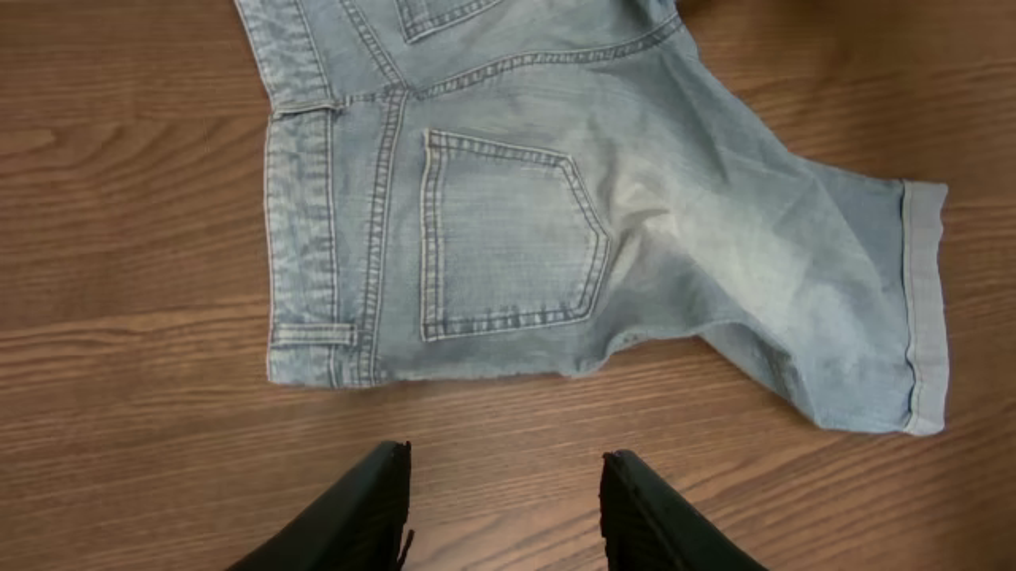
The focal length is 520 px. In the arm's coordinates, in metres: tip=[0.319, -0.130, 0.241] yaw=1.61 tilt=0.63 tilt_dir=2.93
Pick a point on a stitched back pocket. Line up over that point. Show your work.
Stitched back pocket: pixel (516, 243)
Where the gripper would land: (440, 395)
Error right in the image ≈ 0.050 m
Error up in the image ≈ 0.104 m
Image right, in the arm's axes = (cos(yaw), sin(yaw)) = (cos(1.61), sin(1.61)) = (-0.039, 0.999)
Image up, in the arm's axes = (-sin(yaw), cos(yaw)) = (-0.999, -0.039)
Move = error right × image right + error up × image up = 0.050 × (-0.039, 0.999) + 0.104 × (-0.999, -0.039) = (-0.106, 0.046) m
Target = tip + move = (0.319, -0.130) + (-0.106, 0.046) = (0.213, -0.084) m
Length of the move = √((-0.106)² + 0.046²) = 0.116 m
Lined up before moving (within 0.02 m)? 0.116 ≥ 0.02, so no
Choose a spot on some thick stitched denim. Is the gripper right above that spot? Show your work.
Thick stitched denim: pixel (542, 206)
Where the gripper would land: (440, 395)
Error right in the image ≈ 0.068 m
Error up in the image ≈ 0.131 m
Image right, in the arm's axes = (cos(yaw), sin(yaw)) = (cos(1.61), sin(1.61)) = (-0.039, 0.999)
Image up, in the arm's axes = (-sin(yaw), cos(yaw)) = (-0.999, -0.039)
Move = error right × image right + error up × image up = 0.068 × (-0.039, 0.999) + 0.131 × (-0.999, -0.039) = (-0.134, 0.063) m
Target = tip + move = (0.319, -0.130) + (-0.134, 0.063) = (0.185, -0.067) m
Length of the move = √((-0.134)² + 0.063²) = 0.148 m
Lined up (within 0.02 m)? 0.148 ≥ 0.02, so no
